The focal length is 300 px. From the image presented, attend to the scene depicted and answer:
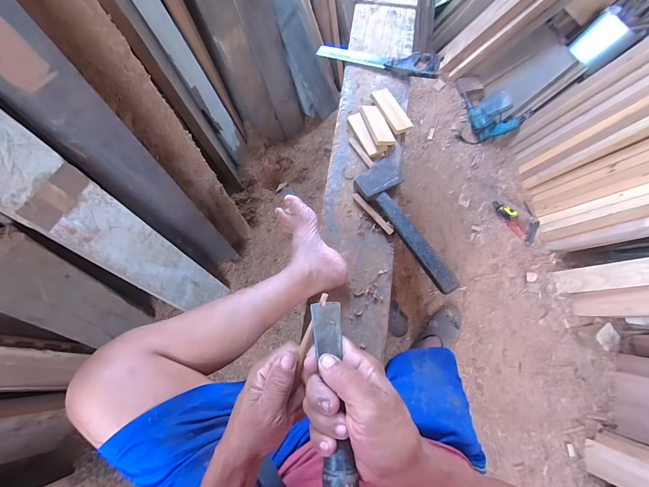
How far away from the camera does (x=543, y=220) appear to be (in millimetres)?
1314

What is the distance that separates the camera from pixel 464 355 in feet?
3.893

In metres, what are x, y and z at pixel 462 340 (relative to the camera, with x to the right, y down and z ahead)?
(0.545, 0.384, 1.199)

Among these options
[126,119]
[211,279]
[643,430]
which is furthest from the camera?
[643,430]

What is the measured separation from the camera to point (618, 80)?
1044mm

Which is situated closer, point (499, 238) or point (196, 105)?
point (196, 105)

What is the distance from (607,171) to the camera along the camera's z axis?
3.569 ft

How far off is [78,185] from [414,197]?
1.190 m

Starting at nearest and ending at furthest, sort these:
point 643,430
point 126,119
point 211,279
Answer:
point 126,119 < point 211,279 < point 643,430

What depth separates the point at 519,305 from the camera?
122.4 centimetres

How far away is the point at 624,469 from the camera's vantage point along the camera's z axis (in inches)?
38.53

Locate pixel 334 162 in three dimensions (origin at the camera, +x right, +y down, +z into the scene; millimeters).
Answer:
(26, -204, 764)

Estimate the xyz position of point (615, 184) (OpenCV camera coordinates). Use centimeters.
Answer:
(102.1, -20.6, 106.5)

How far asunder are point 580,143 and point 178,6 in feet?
4.746

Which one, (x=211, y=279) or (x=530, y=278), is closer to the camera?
(x=211, y=279)

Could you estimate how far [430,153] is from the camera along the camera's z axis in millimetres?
1440

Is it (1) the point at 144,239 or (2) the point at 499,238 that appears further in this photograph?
(2) the point at 499,238

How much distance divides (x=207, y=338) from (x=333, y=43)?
132.1cm

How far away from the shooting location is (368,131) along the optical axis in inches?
29.98

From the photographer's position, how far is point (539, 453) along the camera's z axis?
1065mm

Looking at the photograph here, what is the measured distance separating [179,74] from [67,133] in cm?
42.2

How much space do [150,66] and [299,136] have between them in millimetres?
730

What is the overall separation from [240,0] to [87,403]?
1086 mm
